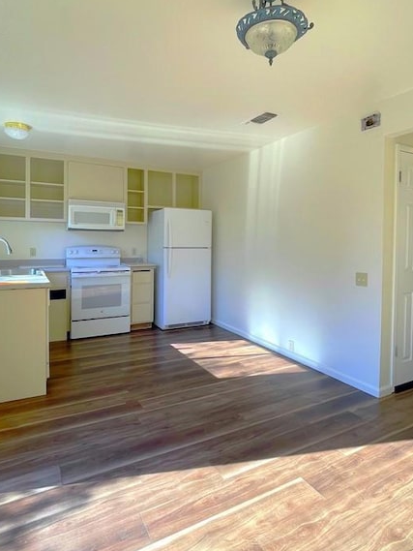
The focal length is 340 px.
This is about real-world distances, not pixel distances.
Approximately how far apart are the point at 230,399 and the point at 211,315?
2.56 meters

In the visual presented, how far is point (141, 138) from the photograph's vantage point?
380cm

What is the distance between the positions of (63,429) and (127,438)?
472mm

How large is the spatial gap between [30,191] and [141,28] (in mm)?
3427

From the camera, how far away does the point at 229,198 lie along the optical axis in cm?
486

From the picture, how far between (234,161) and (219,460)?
3.74 m

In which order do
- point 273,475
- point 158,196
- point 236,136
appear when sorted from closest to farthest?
point 273,475 → point 236,136 → point 158,196

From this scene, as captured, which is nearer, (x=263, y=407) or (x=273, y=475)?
(x=273, y=475)

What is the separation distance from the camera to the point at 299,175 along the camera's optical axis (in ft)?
11.9

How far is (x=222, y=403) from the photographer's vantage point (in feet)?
9.26

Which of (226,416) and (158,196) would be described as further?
(158,196)

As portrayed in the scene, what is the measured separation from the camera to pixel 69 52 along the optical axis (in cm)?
203

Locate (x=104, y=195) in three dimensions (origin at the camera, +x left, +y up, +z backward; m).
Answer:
(1.49, 1.20, -4.95)

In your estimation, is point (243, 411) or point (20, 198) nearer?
point (243, 411)

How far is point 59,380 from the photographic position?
3257 mm

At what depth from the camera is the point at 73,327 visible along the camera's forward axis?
4.46 m

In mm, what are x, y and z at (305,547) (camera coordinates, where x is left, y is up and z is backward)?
(-419, -1146, -1547)

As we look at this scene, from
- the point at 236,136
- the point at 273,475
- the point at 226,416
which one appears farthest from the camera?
the point at 236,136

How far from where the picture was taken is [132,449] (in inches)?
87.0

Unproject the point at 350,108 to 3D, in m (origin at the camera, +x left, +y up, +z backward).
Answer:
(-1.25, 1.45, -2.88)

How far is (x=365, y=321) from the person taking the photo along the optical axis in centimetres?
302

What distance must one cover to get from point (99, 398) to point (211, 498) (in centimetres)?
141

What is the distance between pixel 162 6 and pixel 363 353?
2940mm
